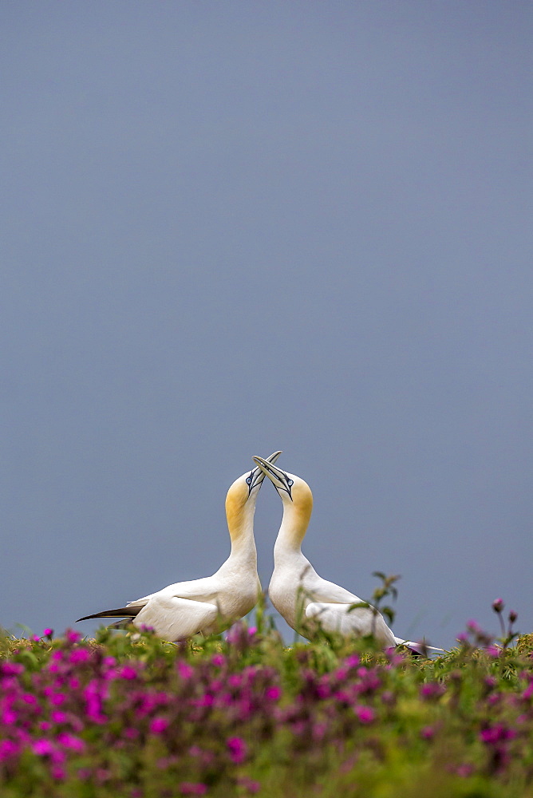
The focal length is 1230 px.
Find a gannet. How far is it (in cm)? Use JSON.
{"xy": [214, 589], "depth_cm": 358.6}
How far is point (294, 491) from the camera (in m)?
3.67
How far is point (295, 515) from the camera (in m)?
3.67
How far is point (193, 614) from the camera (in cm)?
348.2
